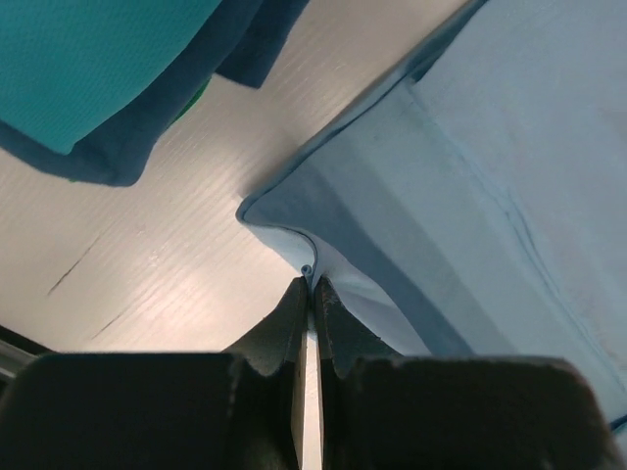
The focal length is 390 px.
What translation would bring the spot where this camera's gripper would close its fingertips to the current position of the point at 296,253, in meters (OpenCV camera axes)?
(-0.008, -0.012, 0.084)

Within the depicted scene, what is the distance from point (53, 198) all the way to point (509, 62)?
24.3cm

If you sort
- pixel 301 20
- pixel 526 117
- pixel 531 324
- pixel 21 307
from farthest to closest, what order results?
pixel 531 324
pixel 21 307
pixel 526 117
pixel 301 20

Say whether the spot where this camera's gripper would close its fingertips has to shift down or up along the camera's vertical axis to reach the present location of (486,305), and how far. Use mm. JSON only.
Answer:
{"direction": "down", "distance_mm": 24}

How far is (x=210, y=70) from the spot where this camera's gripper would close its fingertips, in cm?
8.3

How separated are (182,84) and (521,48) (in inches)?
6.28

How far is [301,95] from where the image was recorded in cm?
18.6

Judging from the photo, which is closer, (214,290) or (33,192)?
(33,192)

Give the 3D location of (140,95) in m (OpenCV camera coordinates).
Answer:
(-0.054, -0.047, 0.121)

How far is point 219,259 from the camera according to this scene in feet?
0.77

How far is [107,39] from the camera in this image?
0.09 metres

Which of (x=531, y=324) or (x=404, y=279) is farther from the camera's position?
(x=531, y=324)

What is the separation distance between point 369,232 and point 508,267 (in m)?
0.10

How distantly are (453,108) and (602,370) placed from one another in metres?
0.26

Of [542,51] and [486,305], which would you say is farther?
[486,305]

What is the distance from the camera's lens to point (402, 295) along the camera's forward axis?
253mm

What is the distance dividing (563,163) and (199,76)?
20.2cm

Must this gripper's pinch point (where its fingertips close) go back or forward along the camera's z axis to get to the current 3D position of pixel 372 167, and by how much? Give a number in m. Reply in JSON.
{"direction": "forward", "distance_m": 0.060}

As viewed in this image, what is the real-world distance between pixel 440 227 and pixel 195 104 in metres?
0.15

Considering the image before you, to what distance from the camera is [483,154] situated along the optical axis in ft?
0.69

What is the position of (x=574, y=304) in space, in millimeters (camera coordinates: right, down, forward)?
(187, 42, 273)

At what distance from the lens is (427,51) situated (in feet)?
0.59

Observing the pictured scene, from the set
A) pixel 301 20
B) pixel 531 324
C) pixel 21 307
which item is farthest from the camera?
pixel 531 324

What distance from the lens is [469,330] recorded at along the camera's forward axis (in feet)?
0.89

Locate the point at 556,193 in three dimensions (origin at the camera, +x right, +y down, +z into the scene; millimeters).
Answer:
(144, -31, 226)

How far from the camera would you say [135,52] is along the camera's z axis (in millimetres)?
95

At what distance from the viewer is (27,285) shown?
0.23 meters
